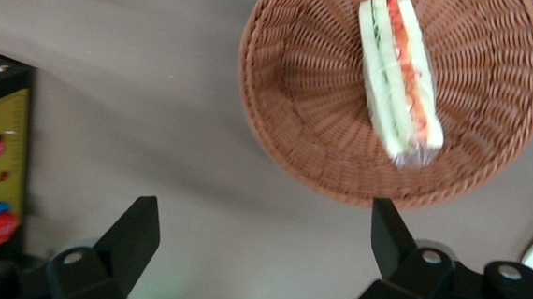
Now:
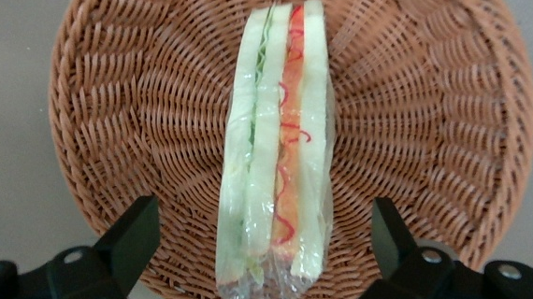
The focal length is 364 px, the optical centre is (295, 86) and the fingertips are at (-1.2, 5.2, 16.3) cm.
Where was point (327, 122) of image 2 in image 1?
[428, 63]
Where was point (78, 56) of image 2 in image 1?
[254, 53]
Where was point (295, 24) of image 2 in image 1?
[391, 7]
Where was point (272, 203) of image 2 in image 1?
[409, 113]
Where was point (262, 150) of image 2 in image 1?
[395, 86]
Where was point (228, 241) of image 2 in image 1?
[390, 136]
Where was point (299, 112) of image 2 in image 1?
[411, 60]
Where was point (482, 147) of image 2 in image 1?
[522, 64]
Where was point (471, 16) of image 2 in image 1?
out of view
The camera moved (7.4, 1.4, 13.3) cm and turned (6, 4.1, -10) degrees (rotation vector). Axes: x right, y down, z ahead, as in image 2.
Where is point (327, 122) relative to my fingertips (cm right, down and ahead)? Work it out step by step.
In image 1: (428, 63)
Lens distortion: small
Without the rotation = (428, 63) rotated by (-6, -4.1, 10) degrees = (398, 122)
Parallax in x = 398 - 327 = 71 px
Pixels from centre = 398 - 295 = 103 px
Depth = (focal length * move right - pixels from centre * move ahead) / parallax = (364 * 7.4 - 103 * 13.3) / 71 = (2693.6 - 1369.9) / 71 = 1323.7 / 71 = 18.6 cm
Right of the camera = (x - centre x) * depth / focal length = (327 - 295) * 18.6 / 364 = 1.6 cm
Down from the camera = (y - centre y) * depth / focal length = (122 - 86) * 18.6 / 364 = 1.8 cm
From the fingertips = (right, down, depth) - fingertips = (1.6, 1.8, 18.6) - (-1.2, 5.2, 16.3) = (2.8, -3.4, 2.3) cm
Is that point where the fingertips would close? no
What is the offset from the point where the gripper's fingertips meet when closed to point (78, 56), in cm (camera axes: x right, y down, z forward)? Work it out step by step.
In image 1: (254, 53)
Lens distortion: small
Without the rotation = (254, 53) rotated by (-6, -4.1, 10) degrees = (231, 82)
Parallax in x = 231 - 78 = 153 px
Pixels from centre = 231 - 295 = -64 px
Depth = (focal length * move right - pixels from centre * move ahead) / parallax = (364 * 7.4 - (-64) * 13.3) / 153 = (2693.6 - (-851.2)) / 153 = 3544.8 / 153 = 23.2 cm
Right of the camera = (x - centre x) * depth / focal length = (78 - 295) * 23.2 / 364 = -13.8 cm
Down from the camera = (y - centre y) * depth / focal length = (56 - 86) * 23.2 / 364 = -1.9 cm
From the fingertips = (right, down, depth) - fingertips = (-13.8, -1.9, 23.2) - (-1.2, 5.2, 16.3) = (-12.6, -7.1, 6.9) cm
Is that point where the fingertips would close? no
